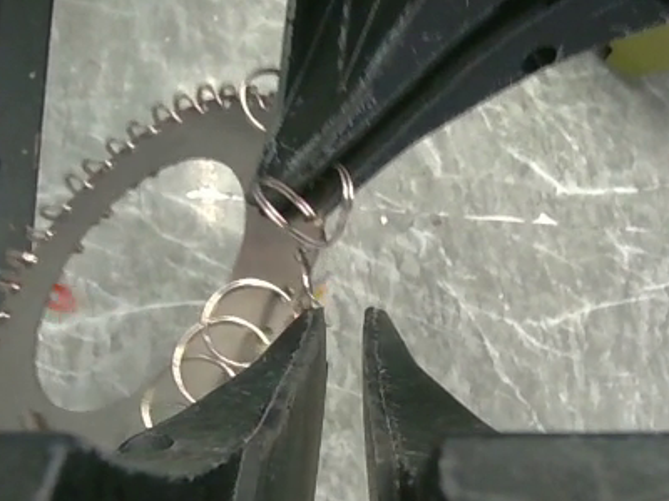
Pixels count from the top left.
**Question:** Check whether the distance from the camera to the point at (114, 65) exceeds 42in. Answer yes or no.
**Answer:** No

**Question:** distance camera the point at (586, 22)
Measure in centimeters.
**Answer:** ~14.9cm

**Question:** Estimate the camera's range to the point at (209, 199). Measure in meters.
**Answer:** ~0.486m

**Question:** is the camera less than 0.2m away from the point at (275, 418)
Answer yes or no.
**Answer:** Yes

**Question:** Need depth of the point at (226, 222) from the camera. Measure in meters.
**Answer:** ~0.486m

